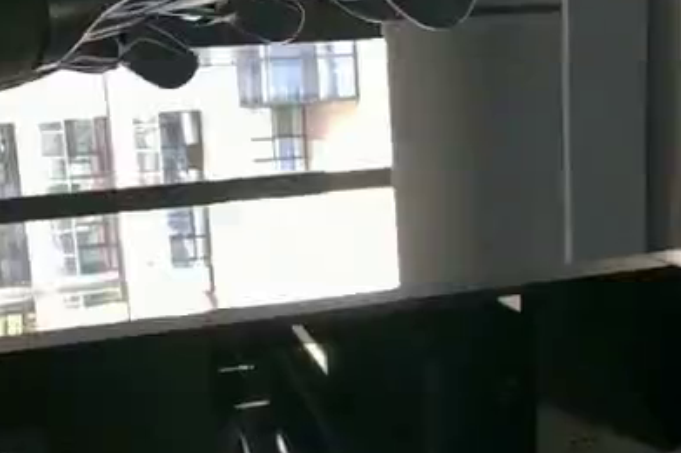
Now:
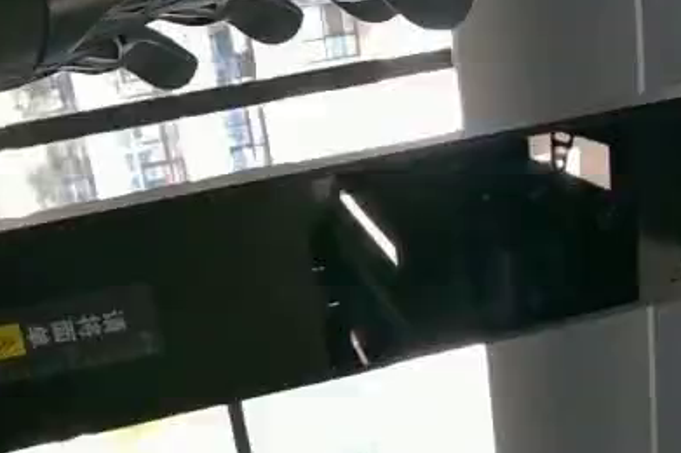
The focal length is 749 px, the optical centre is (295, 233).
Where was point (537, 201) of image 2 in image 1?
[444, 366]
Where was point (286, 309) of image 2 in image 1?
out of view
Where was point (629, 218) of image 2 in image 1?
[529, 387]
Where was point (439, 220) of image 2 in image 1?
[347, 380]
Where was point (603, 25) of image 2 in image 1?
[536, 160]
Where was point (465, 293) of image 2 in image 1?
out of view
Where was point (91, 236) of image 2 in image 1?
out of view
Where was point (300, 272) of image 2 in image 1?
[203, 424]
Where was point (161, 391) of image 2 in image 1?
out of view
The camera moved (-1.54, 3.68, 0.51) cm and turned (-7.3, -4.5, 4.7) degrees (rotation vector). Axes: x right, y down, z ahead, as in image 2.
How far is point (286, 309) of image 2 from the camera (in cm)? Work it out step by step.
In image 1: out of view, so can't triangulate
Depth ≈ 47.6 cm
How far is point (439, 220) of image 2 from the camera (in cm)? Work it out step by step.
In image 1: (347, 380)
Lens distortion: small
Corrected for the turn = (347, 380) rotated by (7.3, 4.5, -4.7) degrees = (413, 277)
Shift in y = 277 - 220 = 57 px
Pixels from centre = 277 - 233 = 44 px
Depth = (focal length × move down - pixels from centre × move ahead) / shift = (749 × 3.68 - 44 × 0.51) / 57 = (2756.32 - 22.44) / 57 = 2733.88 / 57 = 48.0 cm
